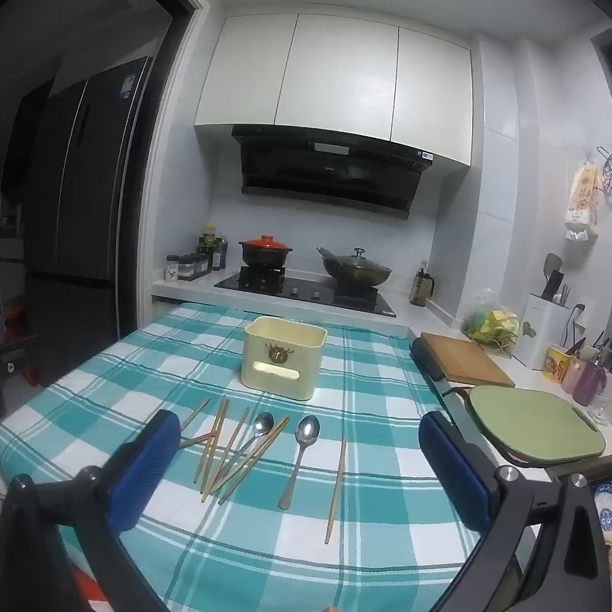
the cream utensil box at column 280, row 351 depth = 55.9 cm
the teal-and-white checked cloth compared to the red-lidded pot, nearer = the teal-and-white checked cloth
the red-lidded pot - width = 20.7 cm
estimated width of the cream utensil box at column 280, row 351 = 15.8 cm
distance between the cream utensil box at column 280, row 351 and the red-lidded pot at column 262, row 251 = 77.3 cm
